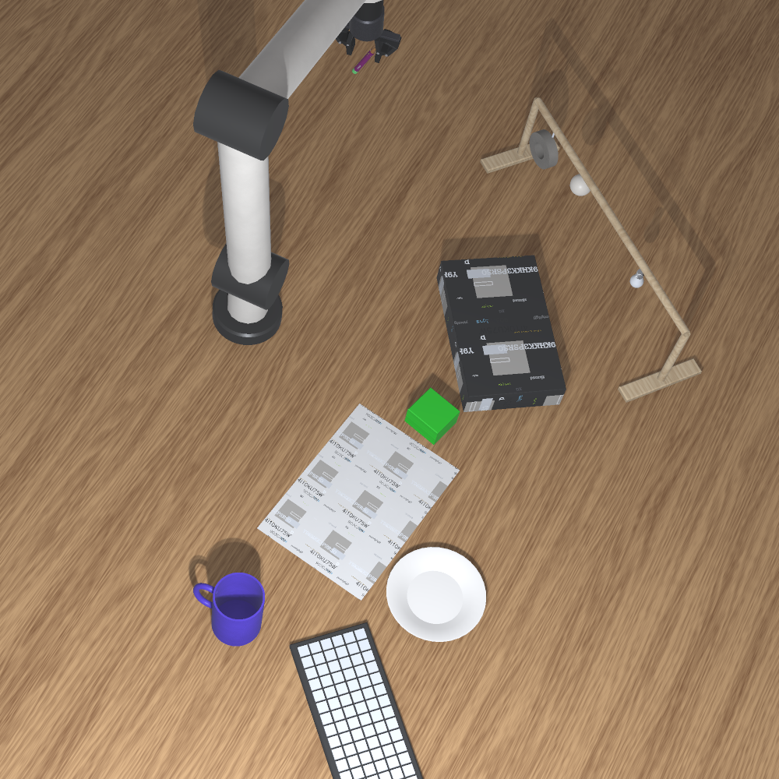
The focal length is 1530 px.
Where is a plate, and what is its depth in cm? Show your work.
Pixel: (436, 594)
Endpoints: (386, 594), (485, 594)
Size in the image = 485 - 386 = 99 px
True size ≈ 16.2 cm
Depth = focal length × true size / size in the image = 1530 × 16.2 / 99 = 250.4 cm
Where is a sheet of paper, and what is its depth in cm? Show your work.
Pixel: (358, 501)
Endpoints: (311, 463), (408, 537)
Size in the image = √((408 - 311)² + (537 - 463)²) = 122 px
True size ≈ 20.8 cm
Depth = focal length × true size / size in the image = 1530 × 20.8 / 122 = 260.9 cm
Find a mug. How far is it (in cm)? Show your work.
Pixel: (234, 608)
Endpoints: (222, 578), (253, 639)
Size in the image = √((253 - 222)² + (639 - 578)²) = 68 px
True size ≈ 11.2 cm
Depth = focal length × true size / size in the image = 1530 × 11.2 / 68 = 252.0 cm
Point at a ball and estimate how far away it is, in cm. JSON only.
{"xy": [579, 185], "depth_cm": 275.1}
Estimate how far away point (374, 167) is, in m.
2.904
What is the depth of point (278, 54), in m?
2.173
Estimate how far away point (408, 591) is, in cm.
248.7
